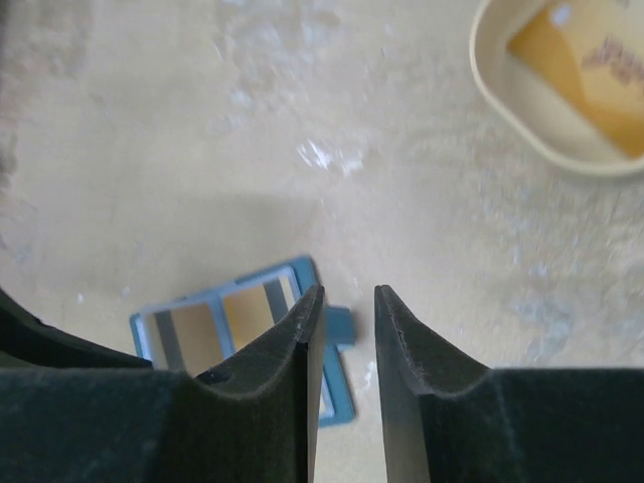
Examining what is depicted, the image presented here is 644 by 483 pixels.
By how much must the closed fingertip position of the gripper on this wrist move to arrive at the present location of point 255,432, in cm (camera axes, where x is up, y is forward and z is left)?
(-0.5, -9.7, 1.7)

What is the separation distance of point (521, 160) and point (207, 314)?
0.215 meters

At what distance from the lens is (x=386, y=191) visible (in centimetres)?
25.1

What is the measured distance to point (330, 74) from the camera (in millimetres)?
268

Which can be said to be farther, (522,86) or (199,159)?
(199,159)

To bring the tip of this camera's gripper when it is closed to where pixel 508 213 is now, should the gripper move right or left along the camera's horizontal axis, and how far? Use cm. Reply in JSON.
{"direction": "right", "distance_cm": 8.8}

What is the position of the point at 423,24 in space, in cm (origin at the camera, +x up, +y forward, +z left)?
(12.1, 24.1, -5.7)

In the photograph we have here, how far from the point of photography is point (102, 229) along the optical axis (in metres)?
0.361

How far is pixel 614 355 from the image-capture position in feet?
0.651

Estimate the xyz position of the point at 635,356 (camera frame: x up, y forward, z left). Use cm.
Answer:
(-5.4, 19.4, -14.8)

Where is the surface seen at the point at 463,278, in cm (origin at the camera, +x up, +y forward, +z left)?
(-2.0, 23.1, -7.7)

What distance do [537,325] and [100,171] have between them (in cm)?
33.7

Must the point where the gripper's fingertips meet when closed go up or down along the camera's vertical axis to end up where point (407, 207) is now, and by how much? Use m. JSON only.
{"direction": "up", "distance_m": 0.037}

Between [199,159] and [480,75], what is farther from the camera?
[199,159]

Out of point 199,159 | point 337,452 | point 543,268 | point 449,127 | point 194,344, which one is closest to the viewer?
point 543,268

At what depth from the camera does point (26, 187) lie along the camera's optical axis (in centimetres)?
40.5

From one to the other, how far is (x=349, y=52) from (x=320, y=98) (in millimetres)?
31

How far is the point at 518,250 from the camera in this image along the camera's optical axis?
0.219 metres

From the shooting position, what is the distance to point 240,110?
29.8 centimetres

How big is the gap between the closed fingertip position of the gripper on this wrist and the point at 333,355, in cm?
12.3

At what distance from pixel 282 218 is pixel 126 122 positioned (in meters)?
0.160

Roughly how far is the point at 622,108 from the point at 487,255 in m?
0.094

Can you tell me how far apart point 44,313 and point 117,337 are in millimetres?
90

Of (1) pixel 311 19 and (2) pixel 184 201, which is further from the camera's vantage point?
(2) pixel 184 201

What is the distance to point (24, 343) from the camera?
225mm

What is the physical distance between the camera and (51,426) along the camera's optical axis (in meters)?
0.033

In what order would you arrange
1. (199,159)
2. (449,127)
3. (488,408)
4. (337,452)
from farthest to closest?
(199,159) → (337,452) → (449,127) → (488,408)
